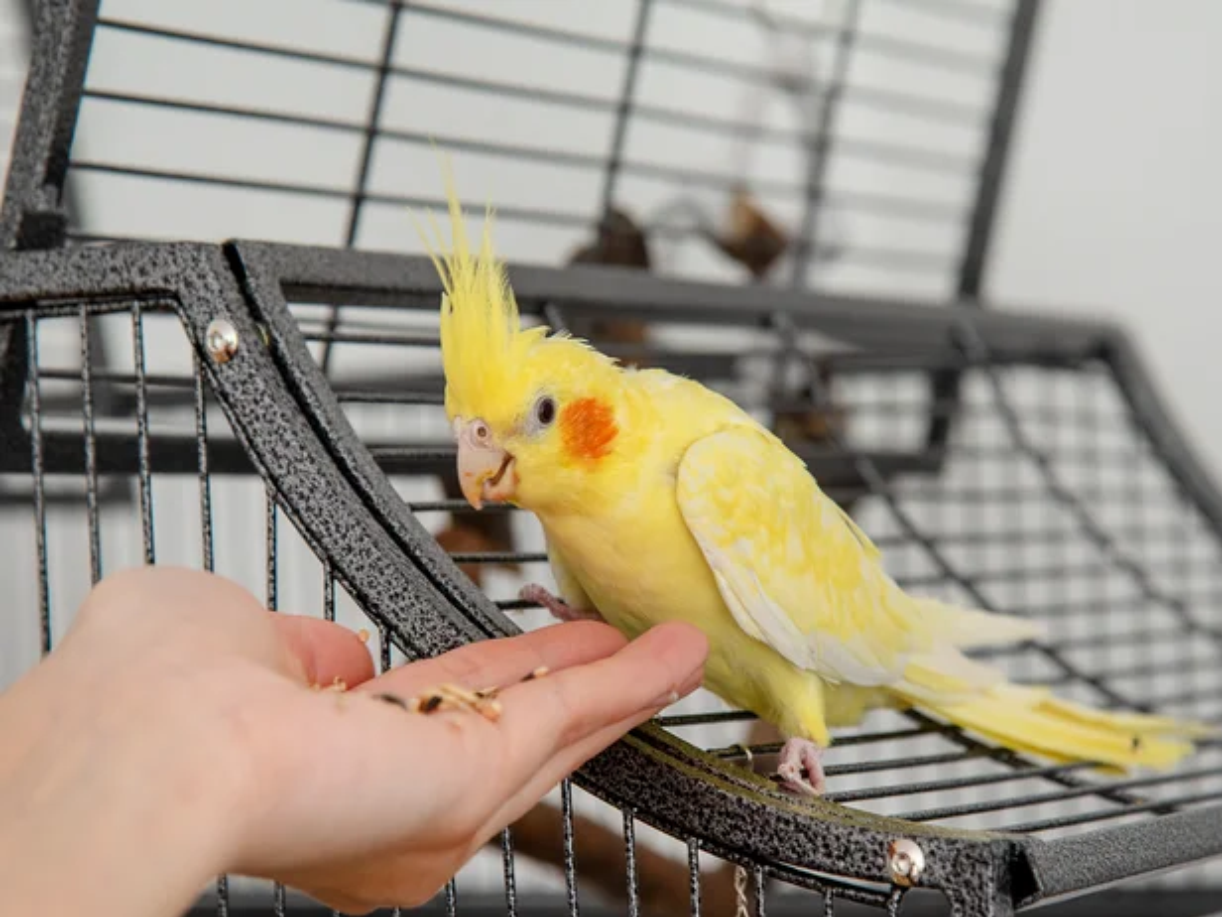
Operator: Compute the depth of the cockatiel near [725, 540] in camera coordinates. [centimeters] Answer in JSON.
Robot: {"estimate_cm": 65.1}
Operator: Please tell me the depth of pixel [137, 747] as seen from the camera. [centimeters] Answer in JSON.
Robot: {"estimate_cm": 48.3}
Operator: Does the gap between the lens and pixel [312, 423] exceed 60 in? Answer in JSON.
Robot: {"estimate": false}
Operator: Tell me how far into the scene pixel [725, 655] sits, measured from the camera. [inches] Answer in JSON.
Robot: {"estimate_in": 26.8}
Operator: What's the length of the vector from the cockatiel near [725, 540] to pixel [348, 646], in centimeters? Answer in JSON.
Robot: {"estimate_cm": 11.7}
